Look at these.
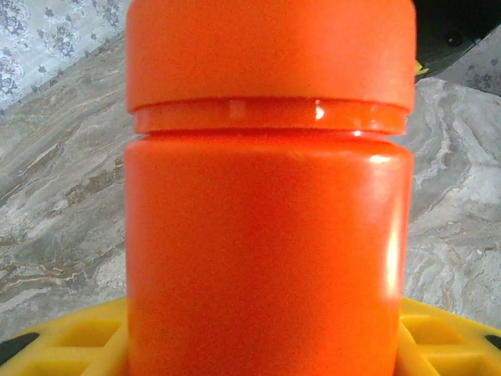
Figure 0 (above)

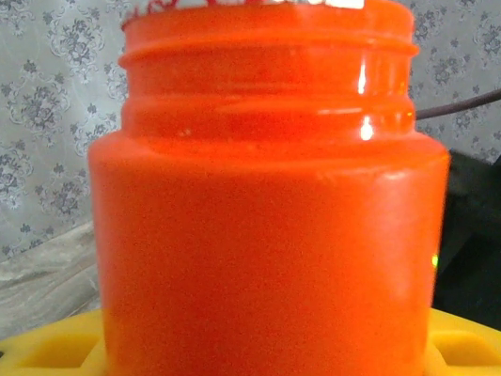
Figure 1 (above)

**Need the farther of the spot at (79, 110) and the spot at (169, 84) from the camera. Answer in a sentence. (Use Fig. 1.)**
As for the spot at (79, 110) and the spot at (169, 84), the farther away is the spot at (79, 110).

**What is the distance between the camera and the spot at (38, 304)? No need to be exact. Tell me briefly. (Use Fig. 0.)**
The spot at (38, 304) sits 30 centimetres from the camera.

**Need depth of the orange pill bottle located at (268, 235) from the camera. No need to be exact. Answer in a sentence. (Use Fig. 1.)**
Judging by eye, the orange pill bottle located at (268, 235) is 5 centimetres from the camera.

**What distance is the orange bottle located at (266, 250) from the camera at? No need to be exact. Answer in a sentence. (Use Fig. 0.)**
Looking through the camera, the orange bottle located at (266, 250) is about 5 centimetres away.

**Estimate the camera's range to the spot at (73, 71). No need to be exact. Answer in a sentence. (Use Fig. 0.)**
The range from the camera to the spot at (73, 71) is 52 centimetres.

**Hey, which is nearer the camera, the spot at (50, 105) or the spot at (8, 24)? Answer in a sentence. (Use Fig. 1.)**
Between the spot at (50, 105) and the spot at (8, 24), the one that comes first in depth is the spot at (8, 24).

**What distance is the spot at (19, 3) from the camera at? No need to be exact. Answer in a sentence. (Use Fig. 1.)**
The z-distance from the camera to the spot at (19, 3) is 37 centimetres.

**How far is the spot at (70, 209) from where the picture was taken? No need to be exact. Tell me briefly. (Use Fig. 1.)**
The spot at (70, 209) is at a depth of 51 centimetres.

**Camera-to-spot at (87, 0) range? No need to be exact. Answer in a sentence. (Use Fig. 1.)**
Looking through the camera, the spot at (87, 0) is about 41 centimetres away.

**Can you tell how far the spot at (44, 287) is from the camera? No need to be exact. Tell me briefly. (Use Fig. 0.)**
The spot at (44, 287) is at a depth of 31 centimetres.

